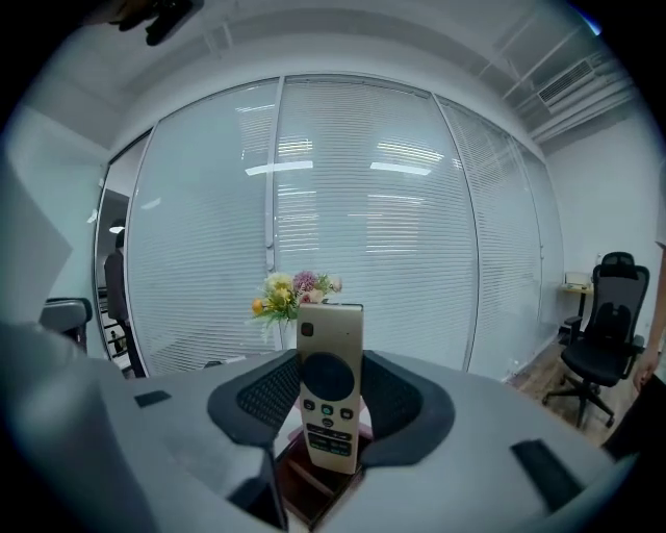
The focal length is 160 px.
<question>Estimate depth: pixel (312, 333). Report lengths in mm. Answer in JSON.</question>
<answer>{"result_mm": 95}</answer>
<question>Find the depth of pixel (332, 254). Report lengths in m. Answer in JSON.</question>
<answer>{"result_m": 0.654}</answer>
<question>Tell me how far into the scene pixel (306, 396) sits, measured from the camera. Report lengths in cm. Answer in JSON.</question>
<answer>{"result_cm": 9.5}</answer>
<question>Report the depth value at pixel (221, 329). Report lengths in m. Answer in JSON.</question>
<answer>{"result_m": 0.633}</answer>
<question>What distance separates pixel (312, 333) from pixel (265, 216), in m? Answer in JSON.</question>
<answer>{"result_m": 0.660}</answer>
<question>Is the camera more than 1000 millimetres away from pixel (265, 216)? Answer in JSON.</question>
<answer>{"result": false}</answer>
